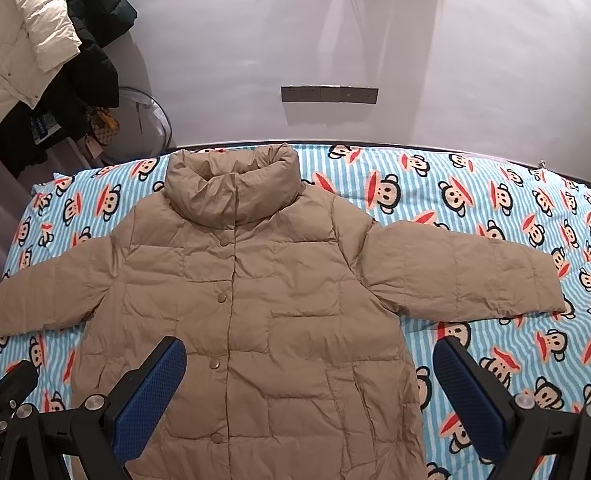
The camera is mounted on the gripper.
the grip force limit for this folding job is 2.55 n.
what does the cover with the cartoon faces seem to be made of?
it looks like it's made of soft printed fabric.

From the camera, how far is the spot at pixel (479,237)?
About 476 mm.

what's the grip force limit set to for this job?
2.55 n

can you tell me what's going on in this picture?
a brown puffer jacket is spread out on a blue striped cover with cartoon monkey faces, with two black robot grippers at the bottom and some other clothes hanging in the top left corner.

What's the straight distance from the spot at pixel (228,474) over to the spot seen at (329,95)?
About 1345 mm.

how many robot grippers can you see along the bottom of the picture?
two grippers

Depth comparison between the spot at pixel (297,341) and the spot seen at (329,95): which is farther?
The spot seen at (329,95).

